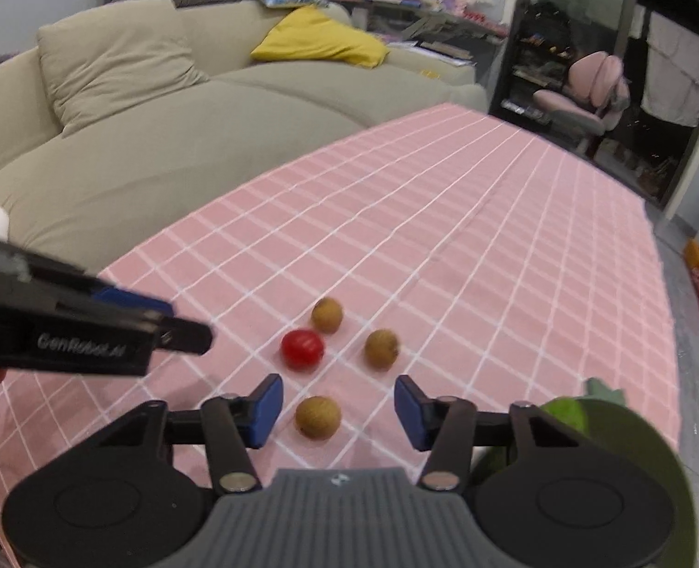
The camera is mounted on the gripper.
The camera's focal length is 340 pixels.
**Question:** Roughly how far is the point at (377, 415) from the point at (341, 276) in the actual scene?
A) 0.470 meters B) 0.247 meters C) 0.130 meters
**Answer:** C

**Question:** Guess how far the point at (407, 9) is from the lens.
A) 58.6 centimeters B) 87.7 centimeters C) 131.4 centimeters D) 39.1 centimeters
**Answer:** C

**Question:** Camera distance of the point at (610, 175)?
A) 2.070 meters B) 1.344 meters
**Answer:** A

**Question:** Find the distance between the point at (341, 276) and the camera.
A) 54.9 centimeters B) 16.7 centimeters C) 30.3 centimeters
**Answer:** C

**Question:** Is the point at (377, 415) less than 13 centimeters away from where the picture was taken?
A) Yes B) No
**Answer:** B

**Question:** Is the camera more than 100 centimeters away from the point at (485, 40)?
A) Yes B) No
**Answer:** A

